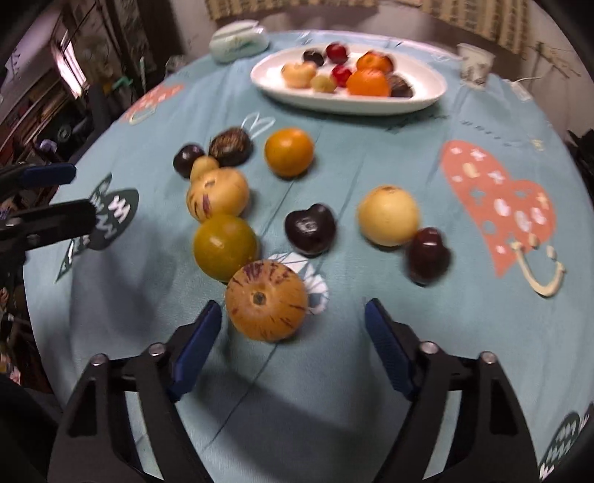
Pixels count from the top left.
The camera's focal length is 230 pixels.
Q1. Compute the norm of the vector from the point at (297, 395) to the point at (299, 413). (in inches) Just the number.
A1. 0.4

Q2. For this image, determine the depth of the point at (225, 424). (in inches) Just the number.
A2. 3.8

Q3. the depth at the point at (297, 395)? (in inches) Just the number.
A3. 4.0

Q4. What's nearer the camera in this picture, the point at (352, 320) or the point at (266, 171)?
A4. point at (352, 320)

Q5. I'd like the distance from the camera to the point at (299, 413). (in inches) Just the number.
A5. 3.8

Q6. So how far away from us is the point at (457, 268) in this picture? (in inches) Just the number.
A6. 4.8

